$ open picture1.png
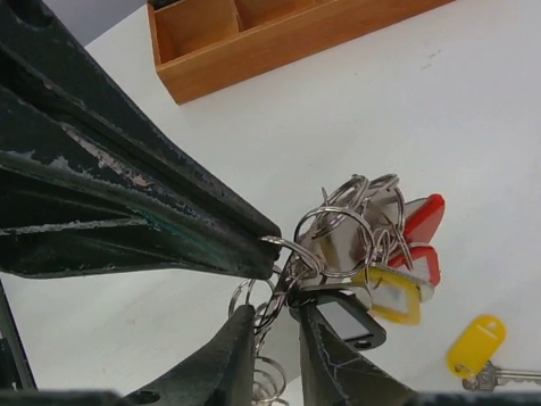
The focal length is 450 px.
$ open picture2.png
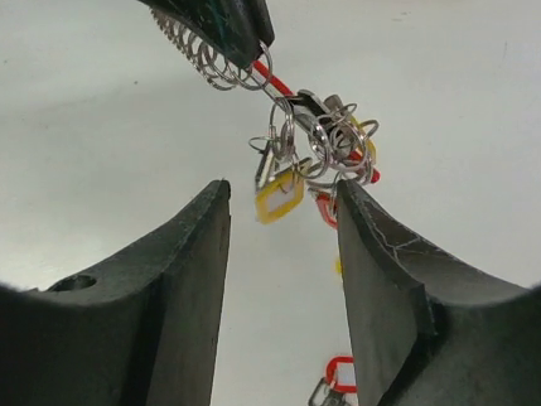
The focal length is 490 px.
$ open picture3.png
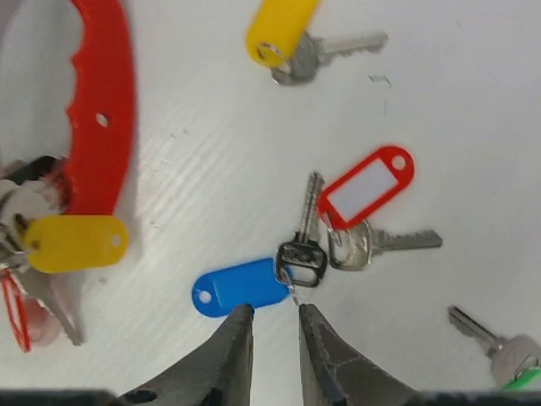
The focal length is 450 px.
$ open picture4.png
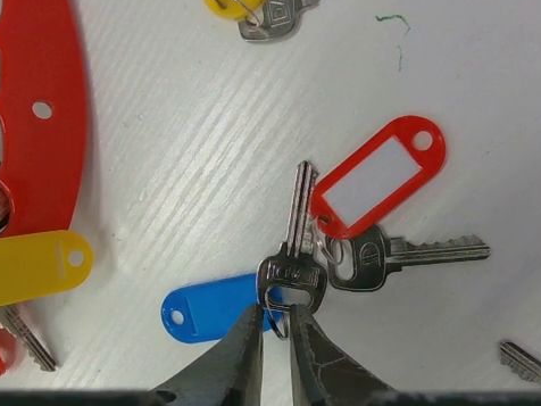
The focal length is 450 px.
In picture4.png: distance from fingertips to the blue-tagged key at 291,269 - 1.6 cm
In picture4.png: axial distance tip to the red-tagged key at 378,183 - 2.8 cm
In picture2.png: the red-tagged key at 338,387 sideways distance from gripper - 3.4 cm to the right
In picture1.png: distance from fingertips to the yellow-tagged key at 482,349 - 20.0 cm
